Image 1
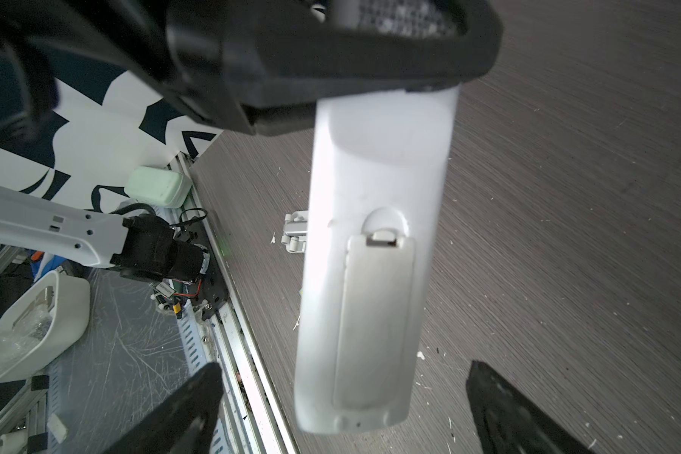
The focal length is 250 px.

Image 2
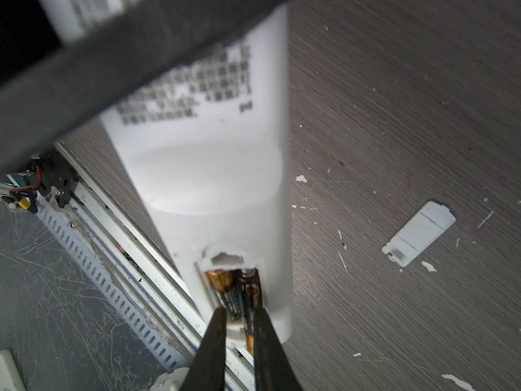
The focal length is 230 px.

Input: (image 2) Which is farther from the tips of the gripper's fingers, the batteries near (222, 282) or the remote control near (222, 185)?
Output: the remote control
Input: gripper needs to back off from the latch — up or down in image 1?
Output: down
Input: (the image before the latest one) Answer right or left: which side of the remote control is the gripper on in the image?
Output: left
